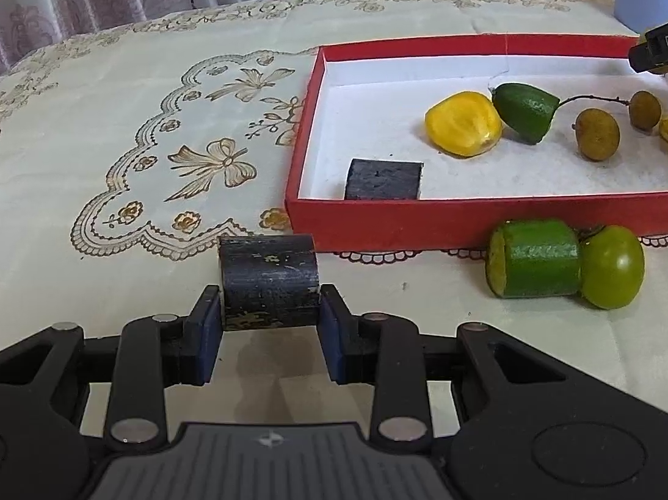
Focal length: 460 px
If the photo were rotated 90 degrees counterclockwise, would the green fruit wedge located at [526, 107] appear below or above the dark block located at [370, 178]? -> Above
Is the left half of the image free of the green fruit wedge? -> Yes
